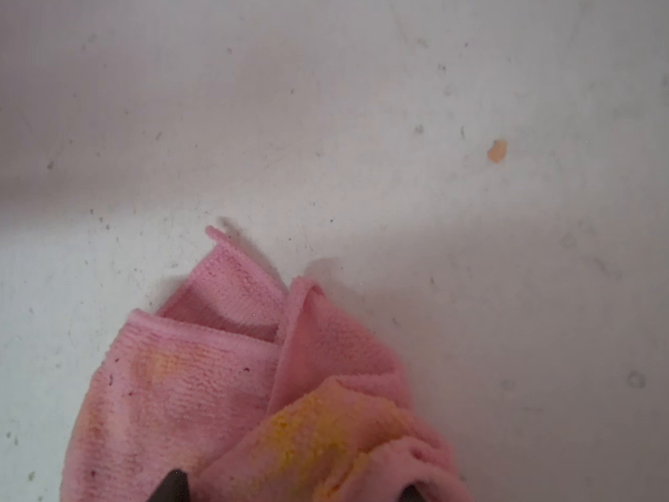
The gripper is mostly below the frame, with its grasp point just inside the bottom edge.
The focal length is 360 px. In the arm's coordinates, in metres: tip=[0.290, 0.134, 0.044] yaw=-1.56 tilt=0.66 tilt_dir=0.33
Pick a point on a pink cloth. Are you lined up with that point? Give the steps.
Pink cloth: pixel (207, 384)
Going straight down, the gripper lands at: (309, 453)
Offset right in the image ≈ -0.035 m
Offset up in the image ≈ 0.021 m
Image right, in the arm's axes = (cos(yaw), sin(yaw)) = (cos(-1.56), sin(-1.56)) = (0.011, -1.000)
Image up, in the arm's axes = (-sin(yaw), cos(yaw)) = (1.000, 0.011)
Move = offset right × image right + offset up × image up = -0.035 × (0.011, -1.000) + 0.021 × (1.000, 0.011) = (0.021, 0.035) m
Target = tip + move = (0.290, 0.134) + (0.021, 0.035) = (0.311, 0.169) m
Distance to move = √(0.021² + 0.035²) = 0.041 m
Lined up (within 0.02 m)? 0.041 ≥ 0.02, so no
